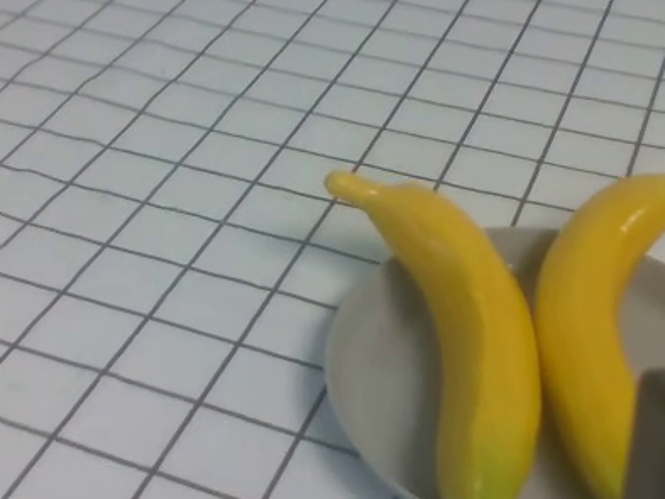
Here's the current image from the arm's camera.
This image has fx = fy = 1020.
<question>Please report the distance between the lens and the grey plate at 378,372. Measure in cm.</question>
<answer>47.2 centimetres</answer>
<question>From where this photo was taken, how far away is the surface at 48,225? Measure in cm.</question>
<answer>56.2 centimetres</answer>
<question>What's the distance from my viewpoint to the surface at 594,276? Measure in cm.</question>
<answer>45.7 centimetres</answer>
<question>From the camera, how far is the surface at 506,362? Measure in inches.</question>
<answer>16.4 inches</answer>
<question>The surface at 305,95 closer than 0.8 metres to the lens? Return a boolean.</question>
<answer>True</answer>
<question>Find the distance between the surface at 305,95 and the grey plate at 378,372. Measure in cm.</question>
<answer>25.6 centimetres</answer>
